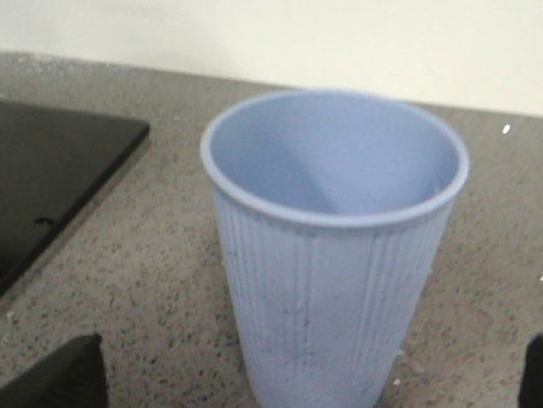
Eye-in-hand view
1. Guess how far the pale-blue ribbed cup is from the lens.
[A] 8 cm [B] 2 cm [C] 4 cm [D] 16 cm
[D]
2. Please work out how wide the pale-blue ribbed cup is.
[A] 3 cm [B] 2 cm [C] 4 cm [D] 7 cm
[D]
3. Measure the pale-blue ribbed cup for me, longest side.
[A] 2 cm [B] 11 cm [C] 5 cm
[B]
